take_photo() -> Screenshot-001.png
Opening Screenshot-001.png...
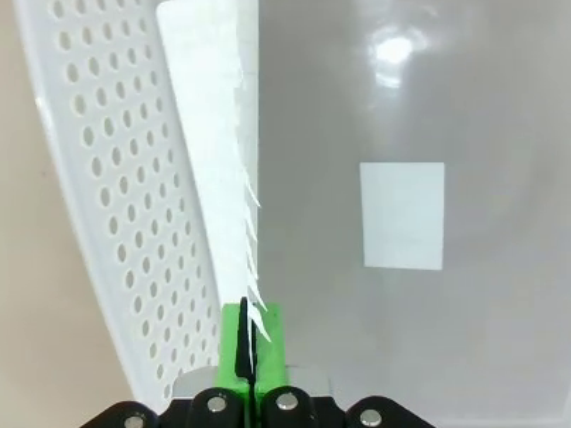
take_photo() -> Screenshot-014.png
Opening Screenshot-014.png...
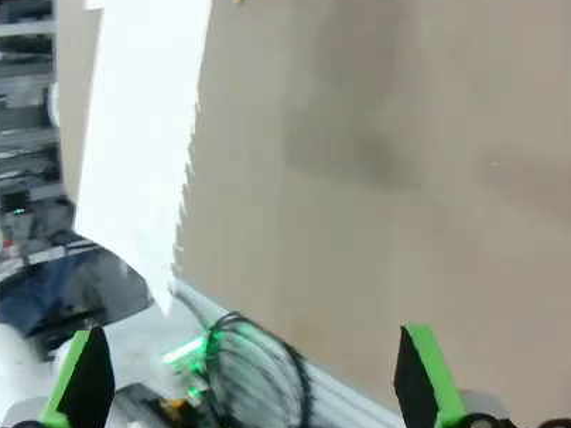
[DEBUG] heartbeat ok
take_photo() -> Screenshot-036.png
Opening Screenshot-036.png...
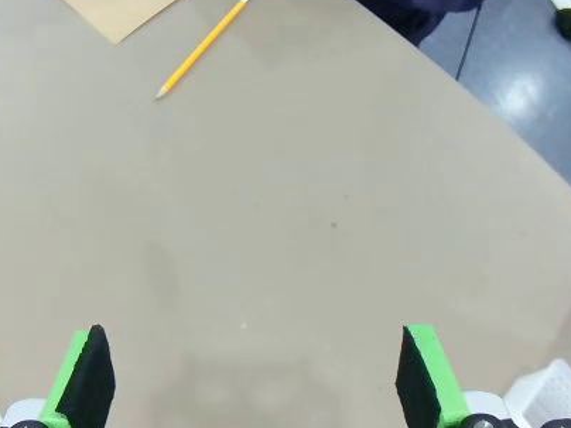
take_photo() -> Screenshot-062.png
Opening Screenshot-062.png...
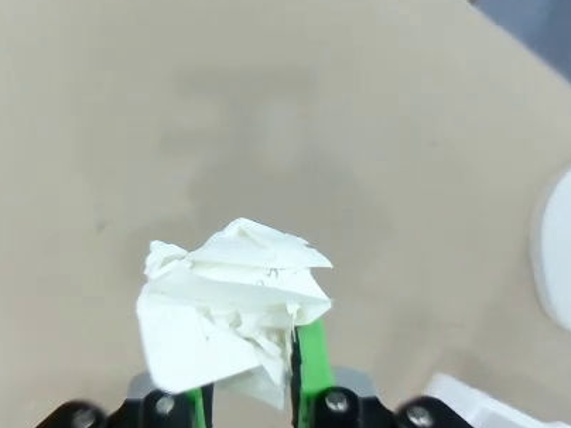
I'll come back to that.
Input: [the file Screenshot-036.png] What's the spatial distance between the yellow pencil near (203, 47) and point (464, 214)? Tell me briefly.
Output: Somewhere around 33.4 centimeters.
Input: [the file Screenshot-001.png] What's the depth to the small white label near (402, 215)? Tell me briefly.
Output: Depth: 21.8 centimeters.
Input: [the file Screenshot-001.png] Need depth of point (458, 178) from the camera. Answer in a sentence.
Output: I'd estimate 20.5 centimeters.
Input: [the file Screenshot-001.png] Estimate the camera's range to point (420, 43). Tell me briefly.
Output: 18.7 centimeters, roughly.
